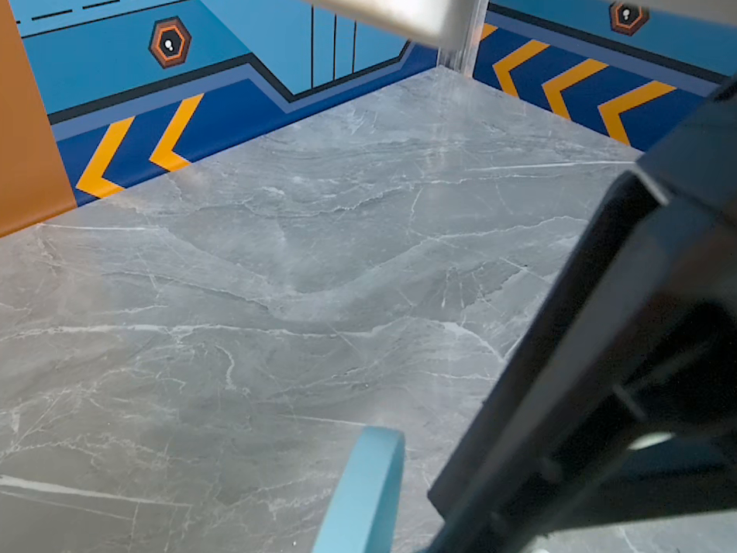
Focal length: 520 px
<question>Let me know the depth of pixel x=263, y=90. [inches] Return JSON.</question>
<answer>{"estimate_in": 24.7}</answer>
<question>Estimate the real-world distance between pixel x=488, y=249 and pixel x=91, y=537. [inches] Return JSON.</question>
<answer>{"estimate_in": 15.0}</answer>
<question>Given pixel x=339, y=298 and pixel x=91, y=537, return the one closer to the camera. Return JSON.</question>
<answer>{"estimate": "pixel x=91, y=537"}</answer>
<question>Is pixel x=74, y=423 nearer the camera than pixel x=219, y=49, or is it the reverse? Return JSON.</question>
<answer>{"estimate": "pixel x=74, y=423"}</answer>
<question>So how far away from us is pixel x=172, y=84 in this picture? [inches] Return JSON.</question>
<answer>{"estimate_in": 21.2}</answer>
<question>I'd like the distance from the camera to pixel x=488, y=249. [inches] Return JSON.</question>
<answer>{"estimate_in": 19.6}</answer>
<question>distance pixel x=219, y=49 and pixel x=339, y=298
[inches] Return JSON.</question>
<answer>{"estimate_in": 12.2}</answer>
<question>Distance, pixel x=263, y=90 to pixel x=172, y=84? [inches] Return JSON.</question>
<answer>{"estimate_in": 4.8}</answer>
